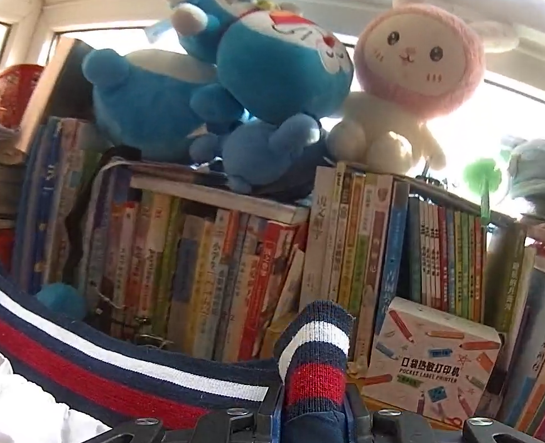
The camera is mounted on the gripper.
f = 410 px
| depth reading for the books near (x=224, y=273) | 0.44 metres |
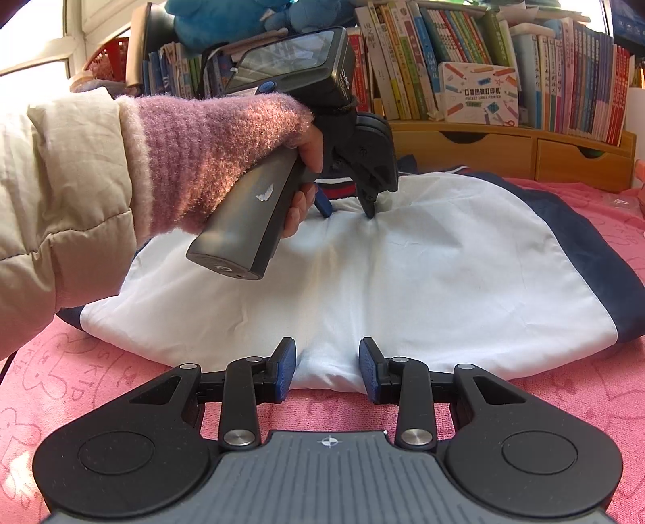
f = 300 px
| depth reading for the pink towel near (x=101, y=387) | 0.16 metres |
